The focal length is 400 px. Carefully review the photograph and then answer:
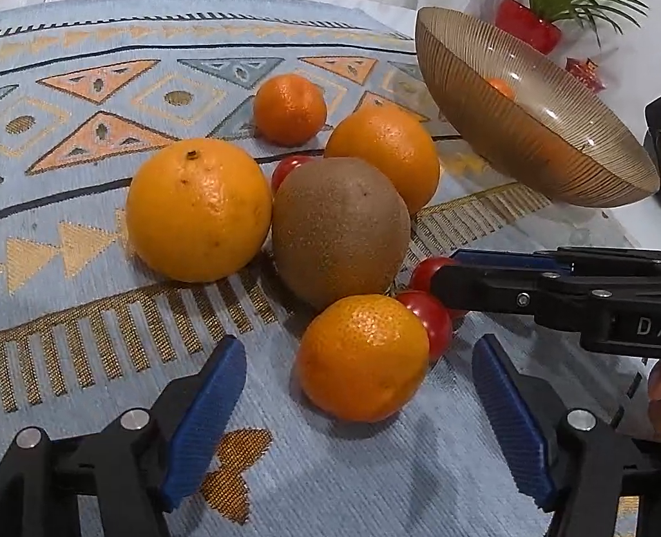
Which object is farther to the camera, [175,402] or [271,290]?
[271,290]

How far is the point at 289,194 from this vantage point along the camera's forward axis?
137 mm

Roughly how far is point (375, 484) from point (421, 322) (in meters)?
0.060

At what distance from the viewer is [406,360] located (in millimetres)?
122

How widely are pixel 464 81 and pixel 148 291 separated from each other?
0.729 ft

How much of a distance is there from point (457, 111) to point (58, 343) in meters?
0.271

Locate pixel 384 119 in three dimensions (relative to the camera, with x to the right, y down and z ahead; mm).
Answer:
(25, -69, 174)

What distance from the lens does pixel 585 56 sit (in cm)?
68.8

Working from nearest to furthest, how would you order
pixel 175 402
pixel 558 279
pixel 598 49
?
pixel 175 402 → pixel 558 279 → pixel 598 49

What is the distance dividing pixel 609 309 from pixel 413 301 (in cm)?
7.3

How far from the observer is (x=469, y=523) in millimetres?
123

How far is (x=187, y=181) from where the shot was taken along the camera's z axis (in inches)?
4.81

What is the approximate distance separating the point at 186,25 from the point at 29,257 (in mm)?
241

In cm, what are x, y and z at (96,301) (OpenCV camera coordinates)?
(-8.7, 1.4, 13.0)

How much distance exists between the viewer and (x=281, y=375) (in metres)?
0.141

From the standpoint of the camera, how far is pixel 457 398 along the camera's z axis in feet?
0.517

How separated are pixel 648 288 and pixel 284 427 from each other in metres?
0.135

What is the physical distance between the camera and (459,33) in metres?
0.356

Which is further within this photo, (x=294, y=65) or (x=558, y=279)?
(x=294, y=65)

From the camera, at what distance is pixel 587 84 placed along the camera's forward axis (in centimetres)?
63.6

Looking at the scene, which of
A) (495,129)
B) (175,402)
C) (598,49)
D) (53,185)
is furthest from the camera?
(598,49)

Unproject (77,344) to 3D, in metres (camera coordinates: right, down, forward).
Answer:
(-0.089, 0.028, 0.119)

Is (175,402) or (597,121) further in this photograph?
(597,121)
